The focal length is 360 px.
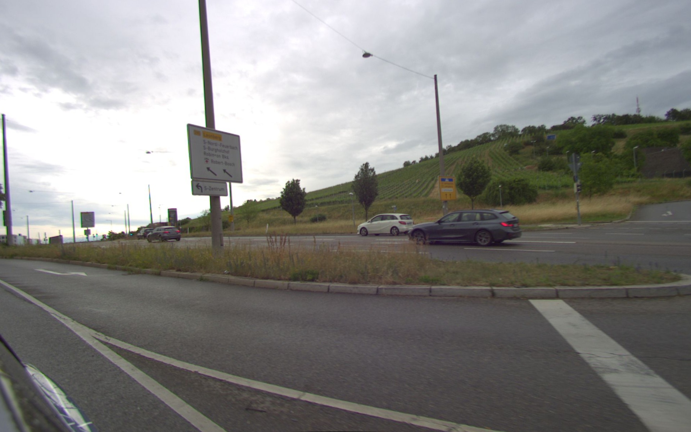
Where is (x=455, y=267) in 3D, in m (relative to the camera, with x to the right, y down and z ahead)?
(2.74, 1.21, 8.49)

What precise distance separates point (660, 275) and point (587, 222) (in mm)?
21841

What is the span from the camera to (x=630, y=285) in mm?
5826

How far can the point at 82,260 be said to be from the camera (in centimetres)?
1600

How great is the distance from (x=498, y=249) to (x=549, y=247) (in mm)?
1752

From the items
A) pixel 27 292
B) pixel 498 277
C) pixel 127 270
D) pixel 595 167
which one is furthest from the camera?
pixel 595 167

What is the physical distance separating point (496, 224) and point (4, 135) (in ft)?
133

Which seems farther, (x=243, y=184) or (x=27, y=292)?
(x=243, y=184)

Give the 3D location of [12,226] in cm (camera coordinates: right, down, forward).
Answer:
(-2909, 103, 3183)

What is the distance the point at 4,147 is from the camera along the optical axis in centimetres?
3164

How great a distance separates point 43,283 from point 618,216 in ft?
112

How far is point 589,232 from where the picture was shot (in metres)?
19.5

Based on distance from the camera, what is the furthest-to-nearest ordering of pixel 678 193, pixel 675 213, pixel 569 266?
pixel 678 193, pixel 675 213, pixel 569 266

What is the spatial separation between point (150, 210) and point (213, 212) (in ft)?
57.2

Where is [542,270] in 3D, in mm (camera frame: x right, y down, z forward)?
(4281, 1137, 7598)

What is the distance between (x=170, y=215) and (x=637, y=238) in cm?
6094

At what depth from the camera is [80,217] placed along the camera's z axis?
66000 millimetres

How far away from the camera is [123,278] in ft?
36.3

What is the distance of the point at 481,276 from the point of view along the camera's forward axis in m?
7.17

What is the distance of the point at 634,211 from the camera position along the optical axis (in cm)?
3234

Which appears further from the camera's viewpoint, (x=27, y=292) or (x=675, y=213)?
(x=675, y=213)

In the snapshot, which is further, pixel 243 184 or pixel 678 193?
pixel 678 193

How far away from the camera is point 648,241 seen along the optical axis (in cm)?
1352
